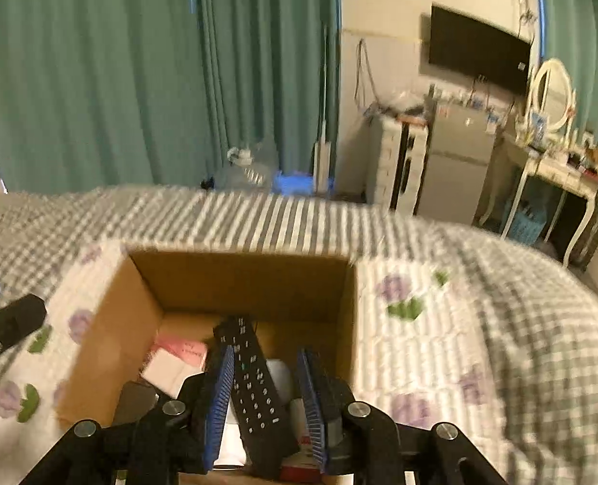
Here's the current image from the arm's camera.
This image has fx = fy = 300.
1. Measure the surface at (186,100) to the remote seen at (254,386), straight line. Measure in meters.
Roughly 1.908 meters.
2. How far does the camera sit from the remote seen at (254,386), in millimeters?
Roughly 237 millimeters.
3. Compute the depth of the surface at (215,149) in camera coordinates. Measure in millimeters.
Roughly 2131 millimeters.
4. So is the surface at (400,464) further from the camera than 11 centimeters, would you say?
No.
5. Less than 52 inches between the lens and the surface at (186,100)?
No.
